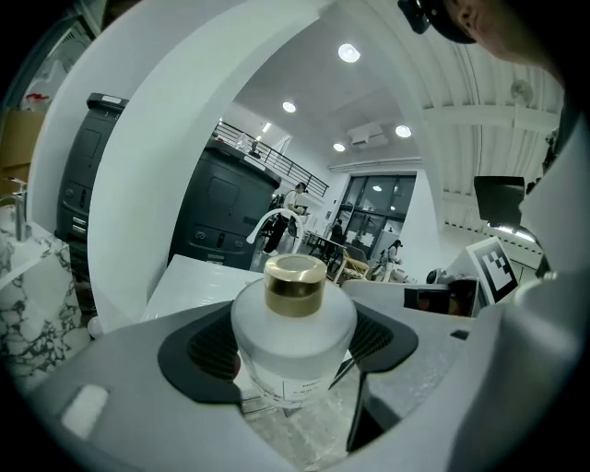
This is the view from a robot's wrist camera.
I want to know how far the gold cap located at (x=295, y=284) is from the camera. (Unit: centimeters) 6.9 cm.
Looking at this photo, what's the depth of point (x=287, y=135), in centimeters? 554.4 cm.
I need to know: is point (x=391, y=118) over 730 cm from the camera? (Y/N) N.
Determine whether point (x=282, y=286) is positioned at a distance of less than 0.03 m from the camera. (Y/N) N.
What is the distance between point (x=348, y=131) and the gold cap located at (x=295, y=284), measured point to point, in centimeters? 654.3 cm.
